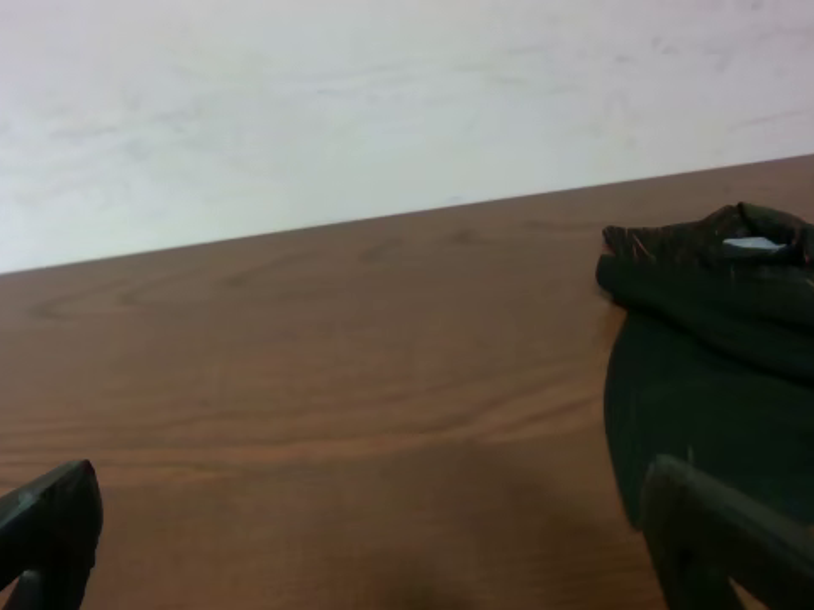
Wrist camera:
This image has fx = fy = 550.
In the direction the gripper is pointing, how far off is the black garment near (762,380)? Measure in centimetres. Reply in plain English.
The along-axis distance from the fingertips to the black garment near (762,380) works out to 19.3 centimetres.
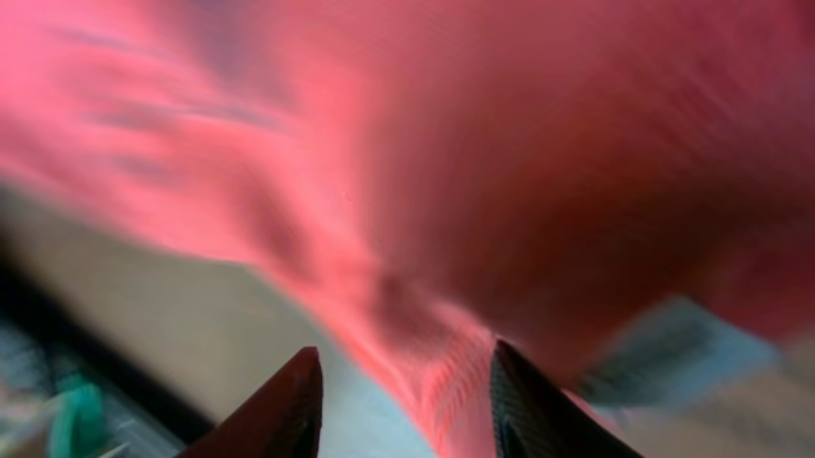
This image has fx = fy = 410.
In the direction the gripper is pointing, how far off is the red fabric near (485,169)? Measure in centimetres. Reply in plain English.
The along-axis distance from the fingertips to the red fabric near (485,169) works out to 3.5 centimetres.
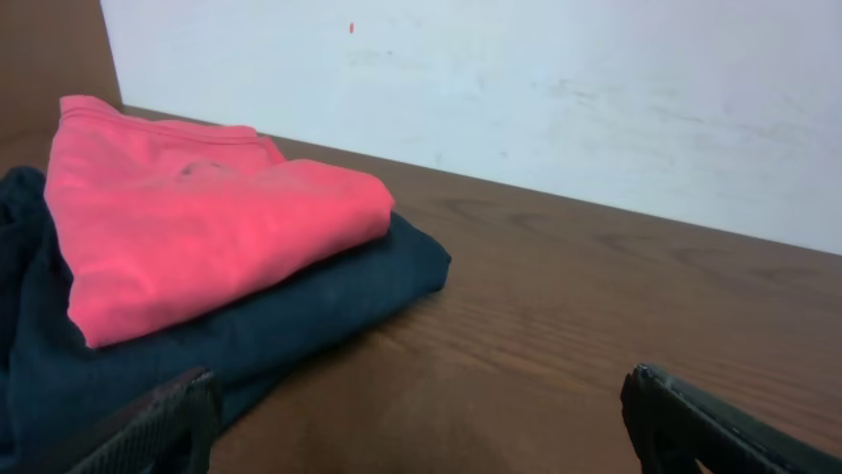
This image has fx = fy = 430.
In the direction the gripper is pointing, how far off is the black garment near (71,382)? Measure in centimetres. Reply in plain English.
The along-axis distance from the fingertips to the black garment near (71,382) works out to 5.8 centimetres.
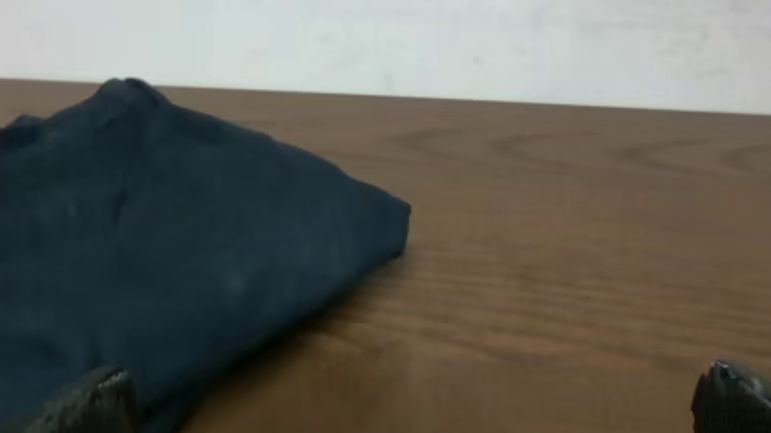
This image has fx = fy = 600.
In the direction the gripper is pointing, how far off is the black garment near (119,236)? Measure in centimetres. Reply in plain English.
The along-axis distance from the fingertips to the black garment near (119,236) works out to 16.6 centimetres.
